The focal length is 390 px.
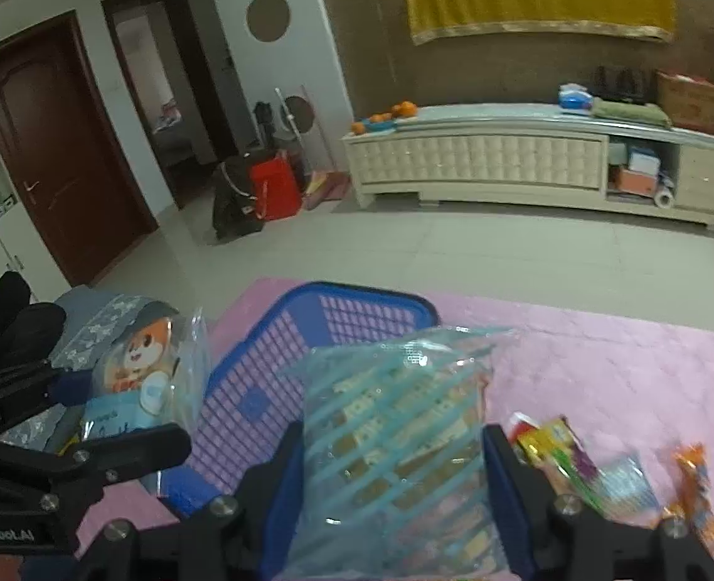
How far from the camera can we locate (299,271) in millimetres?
1581

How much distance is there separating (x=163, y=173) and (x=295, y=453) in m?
3.285

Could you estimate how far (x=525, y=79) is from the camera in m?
1.451

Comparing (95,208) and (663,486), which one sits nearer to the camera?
(663,486)

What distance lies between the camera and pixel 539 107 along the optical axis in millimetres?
1379

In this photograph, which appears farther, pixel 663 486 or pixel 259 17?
pixel 259 17

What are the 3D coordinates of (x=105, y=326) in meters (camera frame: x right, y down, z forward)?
(-0.613, 0.067, 0.782)

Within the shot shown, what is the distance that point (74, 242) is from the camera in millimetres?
2227

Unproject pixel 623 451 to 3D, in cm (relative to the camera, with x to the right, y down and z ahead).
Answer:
(25.4, 14.9, 27.9)

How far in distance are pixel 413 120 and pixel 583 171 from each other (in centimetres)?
73.0

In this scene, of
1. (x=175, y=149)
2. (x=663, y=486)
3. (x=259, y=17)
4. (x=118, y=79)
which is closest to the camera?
(x=663, y=486)

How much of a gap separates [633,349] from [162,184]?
3238 millimetres

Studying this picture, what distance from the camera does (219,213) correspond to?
1960 millimetres

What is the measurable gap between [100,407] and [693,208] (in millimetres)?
1804

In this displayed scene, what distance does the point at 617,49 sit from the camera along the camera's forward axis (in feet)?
3.708

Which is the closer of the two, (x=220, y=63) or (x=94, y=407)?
(x=94, y=407)

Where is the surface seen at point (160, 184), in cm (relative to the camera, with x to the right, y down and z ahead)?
(-160.7, -89.4, 277.0)

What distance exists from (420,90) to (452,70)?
20.6 cm

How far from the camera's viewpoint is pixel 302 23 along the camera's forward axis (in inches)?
65.71

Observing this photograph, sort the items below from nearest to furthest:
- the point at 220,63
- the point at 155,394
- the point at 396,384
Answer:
the point at 396,384 < the point at 155,394 < the point at 220,63

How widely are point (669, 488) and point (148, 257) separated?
108.88 inches

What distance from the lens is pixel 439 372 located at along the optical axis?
10.4 cm

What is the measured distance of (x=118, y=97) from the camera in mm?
2261
